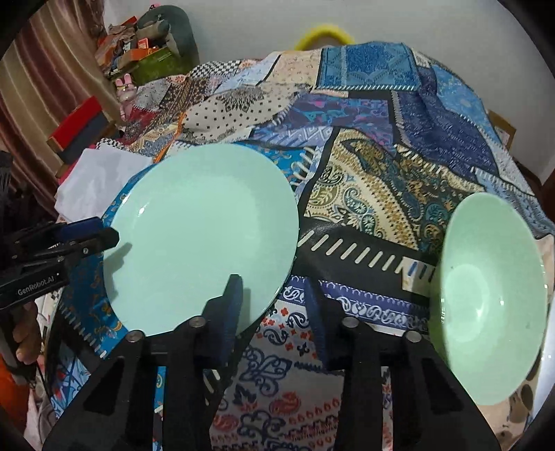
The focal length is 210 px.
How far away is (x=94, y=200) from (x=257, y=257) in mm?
599

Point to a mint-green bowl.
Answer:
(485,298)

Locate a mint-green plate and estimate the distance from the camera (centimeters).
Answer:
(205,236), 16.6 centimeters

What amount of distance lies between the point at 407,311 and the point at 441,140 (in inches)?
10.47

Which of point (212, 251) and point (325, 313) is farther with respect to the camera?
point (212, 251)

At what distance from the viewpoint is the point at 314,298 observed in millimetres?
94

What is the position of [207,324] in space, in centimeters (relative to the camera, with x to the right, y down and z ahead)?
(-2.5, 3.7, 7.6)

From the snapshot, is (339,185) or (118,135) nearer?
(339,185)

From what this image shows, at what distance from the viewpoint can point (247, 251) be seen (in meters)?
0.151

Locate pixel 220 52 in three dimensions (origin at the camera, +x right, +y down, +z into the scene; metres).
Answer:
(-0.358, -1.242, 1.075)

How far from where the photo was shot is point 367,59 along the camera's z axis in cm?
36.8

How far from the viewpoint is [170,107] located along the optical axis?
2.161ft

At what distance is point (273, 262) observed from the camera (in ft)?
0.458

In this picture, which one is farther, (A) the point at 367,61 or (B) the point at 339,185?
(A) the point at 367,61

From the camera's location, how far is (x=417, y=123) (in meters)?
0.262

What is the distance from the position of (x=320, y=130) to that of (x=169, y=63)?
4.772 ft

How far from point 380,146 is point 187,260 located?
209 millimetres

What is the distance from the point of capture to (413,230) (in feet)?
0.426

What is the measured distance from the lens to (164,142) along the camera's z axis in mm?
507
